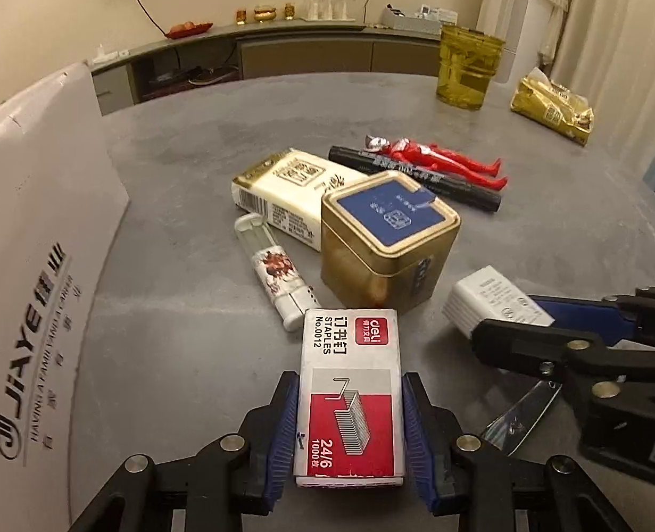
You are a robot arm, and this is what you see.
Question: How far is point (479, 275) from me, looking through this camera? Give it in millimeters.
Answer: The depth is 135 mm.

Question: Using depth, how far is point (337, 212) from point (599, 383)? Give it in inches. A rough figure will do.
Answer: ~4 in

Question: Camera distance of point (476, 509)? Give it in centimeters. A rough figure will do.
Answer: The depth is 5 cm.

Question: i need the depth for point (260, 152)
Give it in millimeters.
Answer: About 267 mm from the camera.

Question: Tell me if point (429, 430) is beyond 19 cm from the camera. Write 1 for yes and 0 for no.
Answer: 0

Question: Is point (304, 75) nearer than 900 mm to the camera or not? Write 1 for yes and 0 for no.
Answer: 1

